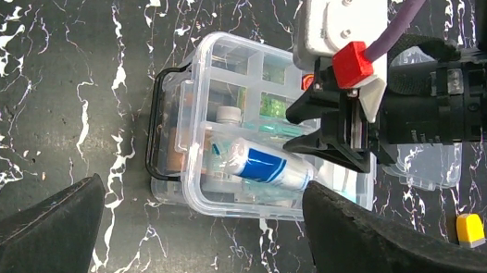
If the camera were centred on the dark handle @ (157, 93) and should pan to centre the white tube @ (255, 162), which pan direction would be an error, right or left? Left.
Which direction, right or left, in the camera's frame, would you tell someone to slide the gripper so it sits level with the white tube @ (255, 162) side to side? Right.
